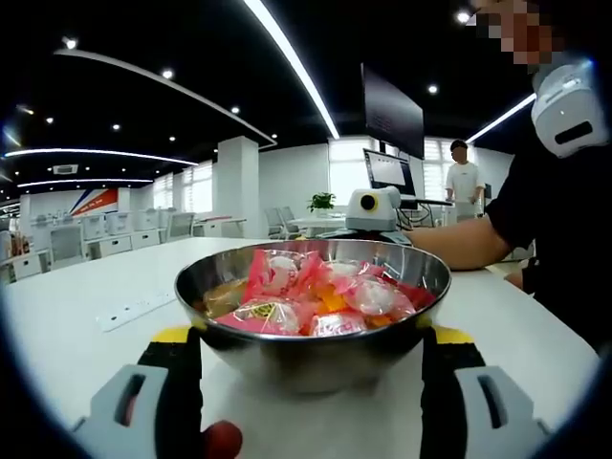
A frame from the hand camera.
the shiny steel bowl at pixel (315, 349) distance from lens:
5.7 cm
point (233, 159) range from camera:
393.1 cm
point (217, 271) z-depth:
16.4 cm
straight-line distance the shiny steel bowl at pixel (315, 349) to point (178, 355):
6.3 cm
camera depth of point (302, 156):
490.2 cm
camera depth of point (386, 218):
28.4 cm
